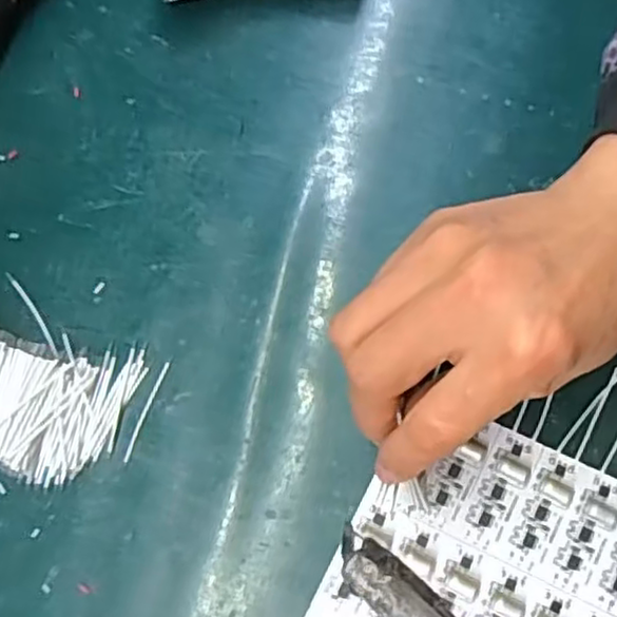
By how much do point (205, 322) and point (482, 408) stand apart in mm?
132

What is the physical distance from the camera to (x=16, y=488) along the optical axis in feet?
0.97

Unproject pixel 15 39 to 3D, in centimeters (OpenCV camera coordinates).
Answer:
(-12.9, -11.9, 36.5)

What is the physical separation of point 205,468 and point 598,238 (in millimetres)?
168

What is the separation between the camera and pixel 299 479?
28.2cm

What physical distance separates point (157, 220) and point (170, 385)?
0.237 ft

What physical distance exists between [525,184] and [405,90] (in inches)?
2.71

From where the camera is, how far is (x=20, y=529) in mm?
289

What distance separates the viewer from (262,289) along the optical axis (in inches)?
12.17

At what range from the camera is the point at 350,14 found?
35.1 centimetres

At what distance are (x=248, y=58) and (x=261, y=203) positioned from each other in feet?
0.23

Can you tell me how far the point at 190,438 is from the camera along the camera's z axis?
0.961ft

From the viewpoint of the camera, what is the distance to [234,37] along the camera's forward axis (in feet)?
1.15

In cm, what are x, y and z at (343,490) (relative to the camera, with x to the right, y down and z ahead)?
(1.4, 7.1, 27.9)

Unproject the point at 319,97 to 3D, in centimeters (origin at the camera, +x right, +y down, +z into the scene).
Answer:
(0.7, -9.1, 33.5)

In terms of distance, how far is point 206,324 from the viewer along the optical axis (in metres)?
0.31

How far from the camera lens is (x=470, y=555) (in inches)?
10.31

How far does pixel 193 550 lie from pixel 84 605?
4.4 centimetres
